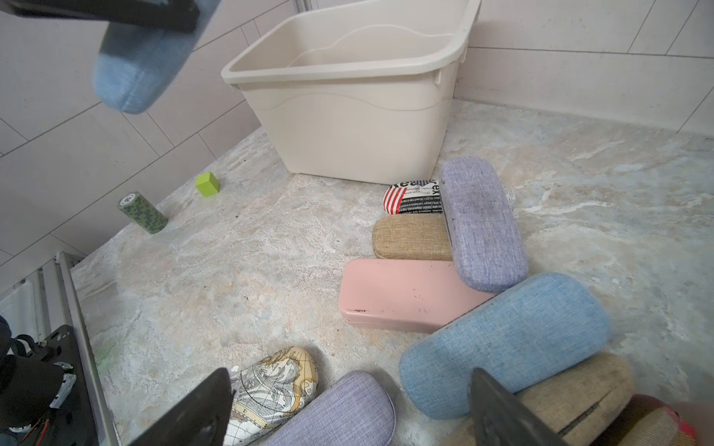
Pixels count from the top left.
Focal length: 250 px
Give me the depth of the lilac case near column 339, row 409. Measure in metres. Digits only.
Answer:
0.219
Give me the depth of the map-print case near column 270, row 389. Measure in metres. Digits only.
Answer:
0.240
Give me the depth of the pink case near column 402, row 294. Measure in metres. Digits only.
Answer:
0.266
Give me the depth of the tan case near column 409, row 235. Measure in metres. Digits only.
Answer:
0.297
Give me the depth of the light blue case near column 502, row 344. Measure in metres. Digits only.
Answer:
0.193
In the left-right direction, how far is the map-print case near column 270, row 389 from the fingers in metres?
Answer:
0.073 left
